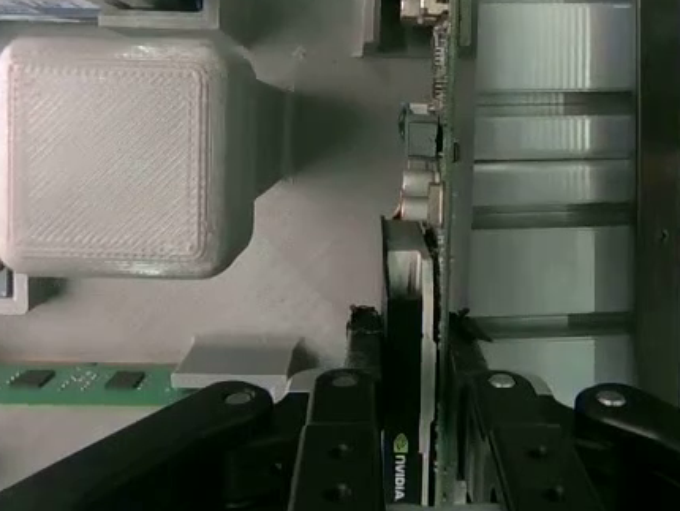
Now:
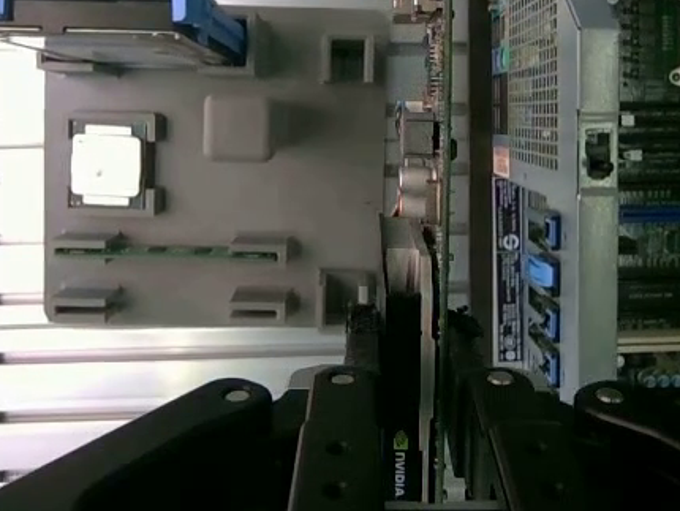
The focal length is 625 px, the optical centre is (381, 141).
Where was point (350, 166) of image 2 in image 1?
hidden
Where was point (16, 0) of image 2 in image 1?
out of view
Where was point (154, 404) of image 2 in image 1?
out of view
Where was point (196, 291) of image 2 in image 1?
hidden
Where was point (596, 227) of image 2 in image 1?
out of view
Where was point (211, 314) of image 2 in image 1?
hidden
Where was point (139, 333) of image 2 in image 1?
out of view
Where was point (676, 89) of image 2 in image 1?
out of view
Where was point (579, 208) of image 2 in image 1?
out of view
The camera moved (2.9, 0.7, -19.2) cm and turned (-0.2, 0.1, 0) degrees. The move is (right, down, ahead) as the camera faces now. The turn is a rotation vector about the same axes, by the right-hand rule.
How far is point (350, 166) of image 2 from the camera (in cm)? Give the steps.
In image 1: hidden, so can't triangulate
Depth ≈ 40.8 cm
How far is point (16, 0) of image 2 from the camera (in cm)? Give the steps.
In image 1: out of view, so can't triangulate
Depth ≈ 25.0 cm
